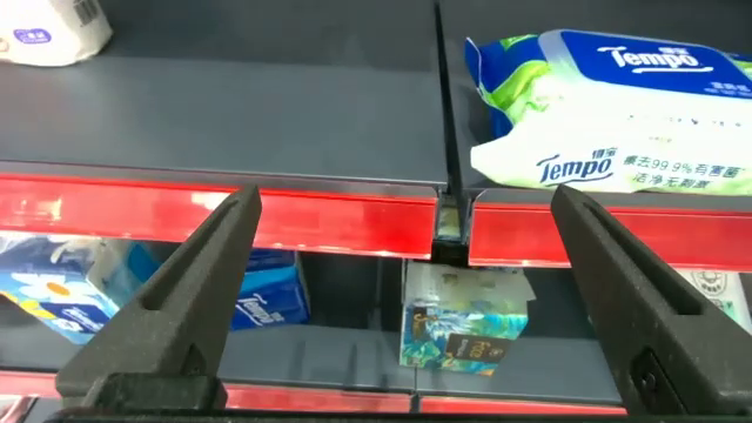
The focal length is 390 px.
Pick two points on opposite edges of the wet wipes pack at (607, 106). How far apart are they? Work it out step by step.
Actual size ≈ 9.8 cm
Edges: (605, 192), (610, 34)
Apparent size = √((610 − 605)² + (192 − 34)²) = 158 px
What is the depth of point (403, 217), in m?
0.240
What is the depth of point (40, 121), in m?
0.283
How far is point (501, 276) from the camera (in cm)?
45.0
